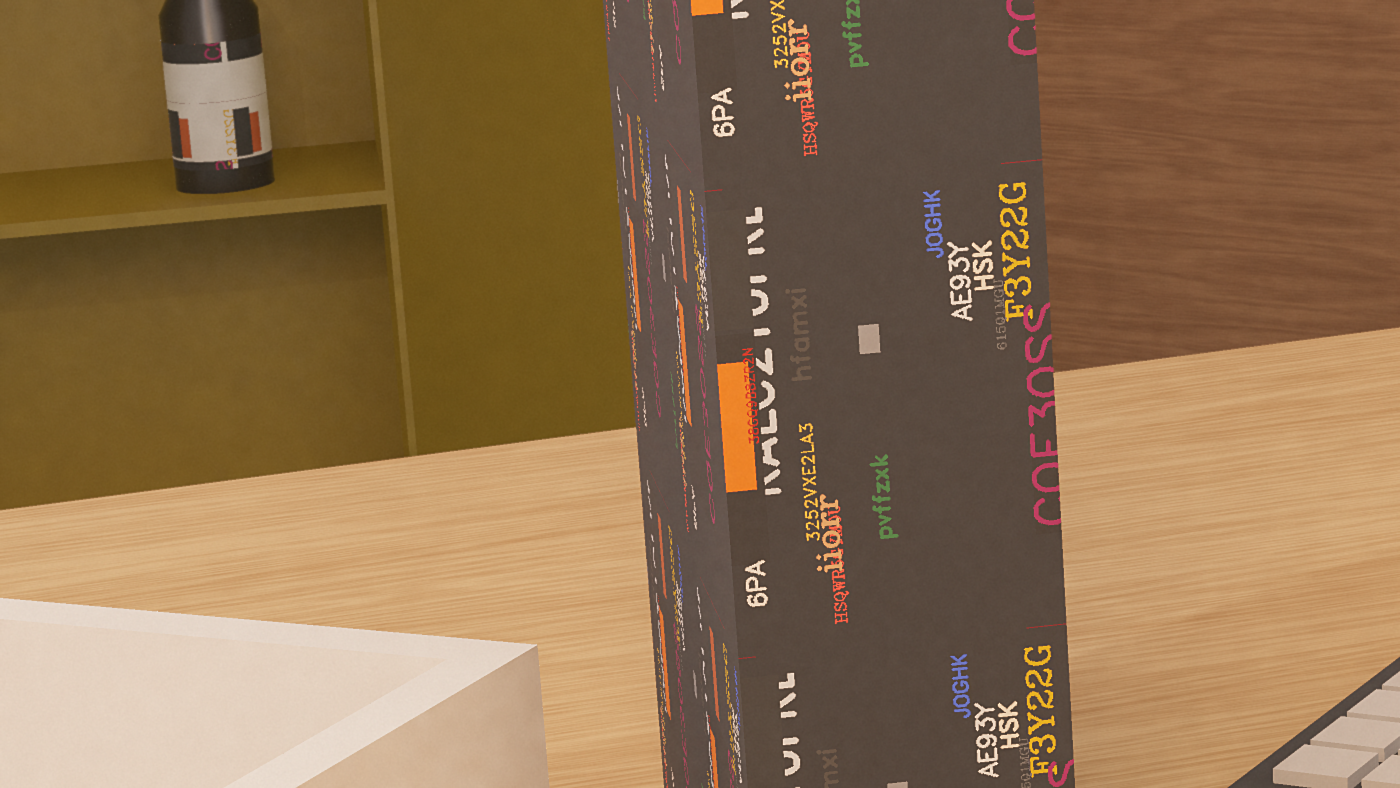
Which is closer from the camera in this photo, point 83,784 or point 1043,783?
point 1043,783

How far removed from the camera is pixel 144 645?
2.491 feet

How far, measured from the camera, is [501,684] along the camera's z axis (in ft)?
2.368

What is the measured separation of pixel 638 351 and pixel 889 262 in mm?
149

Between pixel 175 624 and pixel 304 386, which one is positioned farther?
pixel 304 386

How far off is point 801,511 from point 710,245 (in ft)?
0.163

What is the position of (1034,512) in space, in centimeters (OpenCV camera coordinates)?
(5.8, 2.1, 70.4)

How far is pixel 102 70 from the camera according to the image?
2.644m

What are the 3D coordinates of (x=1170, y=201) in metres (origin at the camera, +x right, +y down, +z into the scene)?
(0.394, -0.161, 3.403)

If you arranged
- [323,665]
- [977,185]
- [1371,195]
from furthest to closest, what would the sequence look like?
[1371,195] → [323,665] → [977,185]

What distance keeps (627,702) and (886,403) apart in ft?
0.850

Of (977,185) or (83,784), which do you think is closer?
(977,185)

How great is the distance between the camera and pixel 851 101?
684mm

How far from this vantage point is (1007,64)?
686 mm

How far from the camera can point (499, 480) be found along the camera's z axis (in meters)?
1.148

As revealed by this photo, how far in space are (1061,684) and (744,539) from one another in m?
0.063

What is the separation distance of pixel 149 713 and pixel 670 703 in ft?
0.406

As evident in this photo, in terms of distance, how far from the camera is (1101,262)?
11.355 ft

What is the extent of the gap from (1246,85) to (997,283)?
8.781 feet

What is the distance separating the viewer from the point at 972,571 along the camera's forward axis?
70.5cm

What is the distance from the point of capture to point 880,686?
708 millimetres

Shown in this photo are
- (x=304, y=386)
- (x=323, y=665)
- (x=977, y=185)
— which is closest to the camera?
(x=977, y=185)

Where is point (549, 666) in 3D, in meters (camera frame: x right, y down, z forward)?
(-0.036, 0.065, 0.973)
